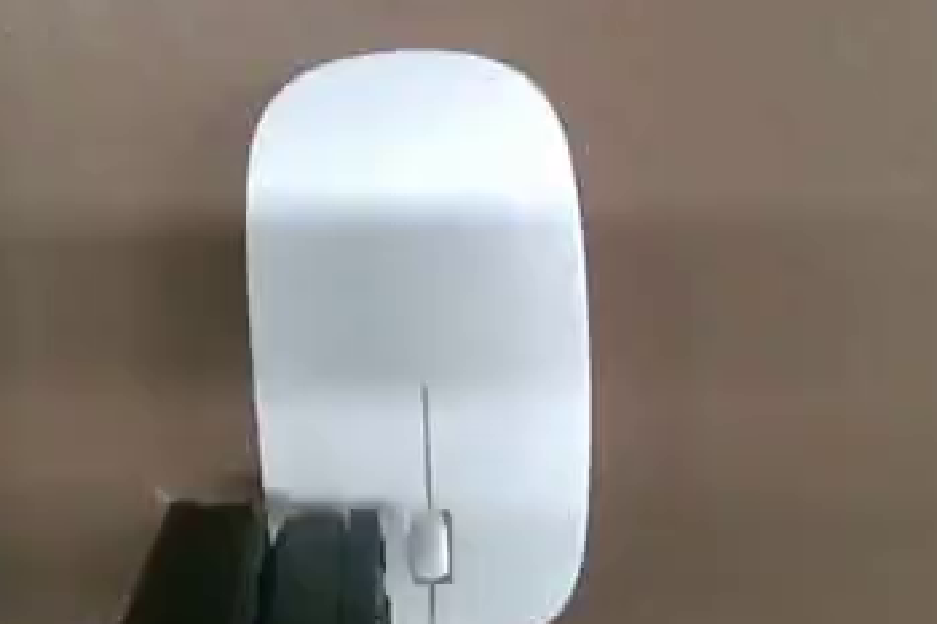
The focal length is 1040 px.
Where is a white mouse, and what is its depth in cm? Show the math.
Pixel: (418, 269)
Edge pixels: (251, 359), (588, 343)
Size in pixels = √((588 - 251)² + (359 - 343)²) = 337 px
Actual size ≈ 6.0 cm
Depth = focal length · actual size / size in pixels = 1040 · 6.0 / 337 = 18.5 cm
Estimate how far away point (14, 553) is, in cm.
19.7
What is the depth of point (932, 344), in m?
0.20
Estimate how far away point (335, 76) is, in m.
0.18
